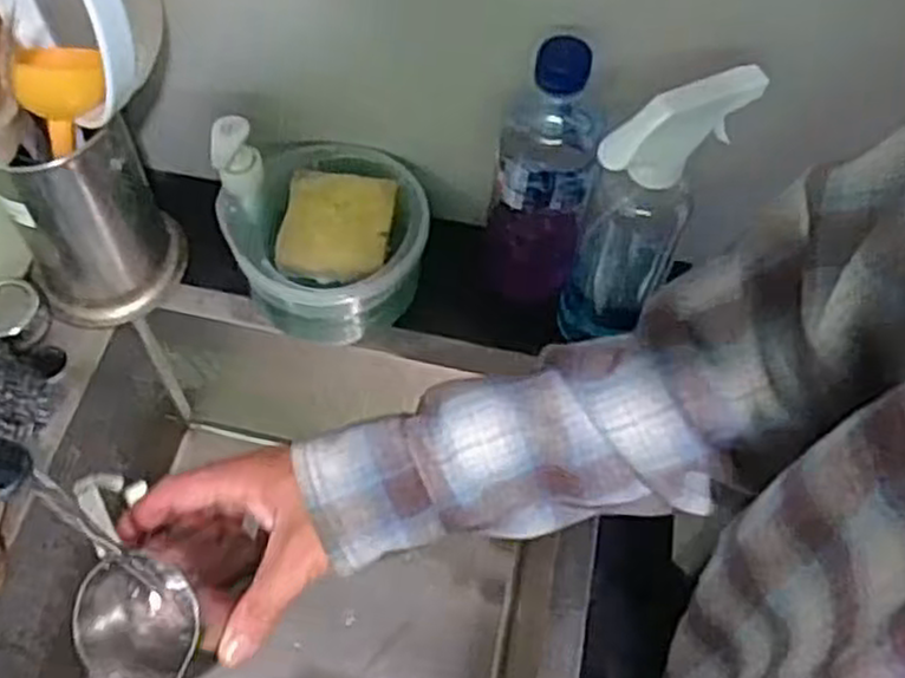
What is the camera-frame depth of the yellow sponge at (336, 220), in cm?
64.0
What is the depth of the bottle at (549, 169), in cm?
59.6
